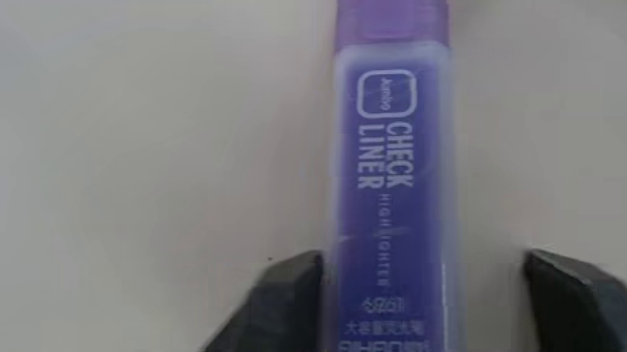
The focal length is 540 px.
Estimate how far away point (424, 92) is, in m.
0.103
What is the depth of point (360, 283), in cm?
9.3
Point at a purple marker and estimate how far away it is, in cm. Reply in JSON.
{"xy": [391, 332], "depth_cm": 9.0}
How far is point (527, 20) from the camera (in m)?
0.125
